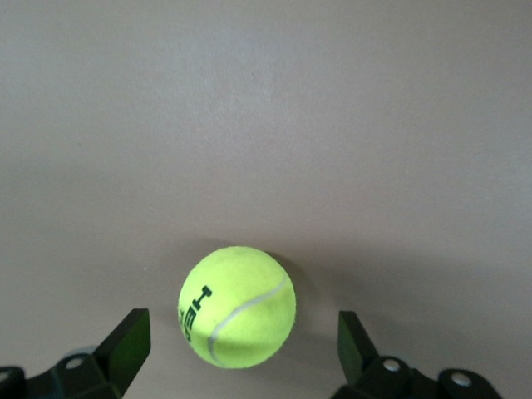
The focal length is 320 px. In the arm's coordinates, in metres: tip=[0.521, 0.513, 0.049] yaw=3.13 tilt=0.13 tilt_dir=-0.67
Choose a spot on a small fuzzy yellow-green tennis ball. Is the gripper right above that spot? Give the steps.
Small fuzzy yellow-green tennis ball: pixel (237, 306)
Going straight down, the gripper lands at: (246, 317)
Gap right in the picture ≈ -0.002 m
Gap up in the picture ≈ 0.010 m
Picture right, in the arm's axes = (cos(yaw), sin(yaw)) = (cos(3.13), sin(3.13)) = (-1.000, 0.012)
Picture up, in the arm's axes = (-sin(yaw), cos(yaw)) = (-0.012, -1.000)
Move = gap right × picture right + gap up × picture up = -0.002 × (-1.000, 0.012) + 0.010 × (-0.012, -1.000) = (0.002, -0.010) m
New position = tip + move = (0.521, 0.513) + (0.002, -0.010) = (0.523, 0.503) m
Length of the move = √(0.002² + (-0.010)²) = 0.010 m
Lined up (within 0.02 m)? 0.010 < 0.02, so yes
